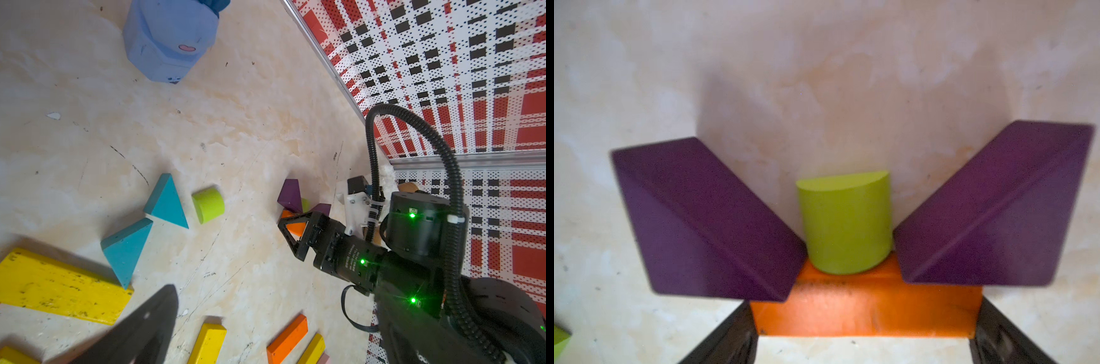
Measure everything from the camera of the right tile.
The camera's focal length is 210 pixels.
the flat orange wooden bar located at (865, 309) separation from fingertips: 18 millimetres
